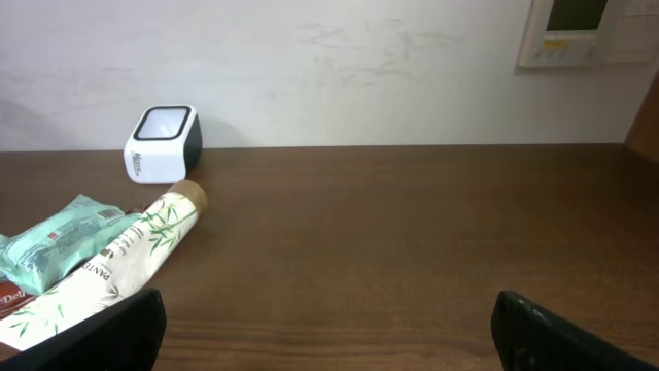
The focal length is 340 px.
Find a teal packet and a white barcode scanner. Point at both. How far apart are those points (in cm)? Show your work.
Teal packet: pixel (42, 253), depth ≈ 28.6 cm
White barcode scanner: pixel (163, 145), depth ≈ 49.1 cm
Difference across the image ≈ 11.6 cm
Depth difference = 49.1 - 28.6 = 20.5 cm
Total distance = sqrt(difference across the image^2 + depth difference^2) = sqrt(11.6^2 + 20.5^2) = 23.6 cm
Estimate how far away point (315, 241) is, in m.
0.388
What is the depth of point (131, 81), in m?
0.575
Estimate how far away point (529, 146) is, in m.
0.624
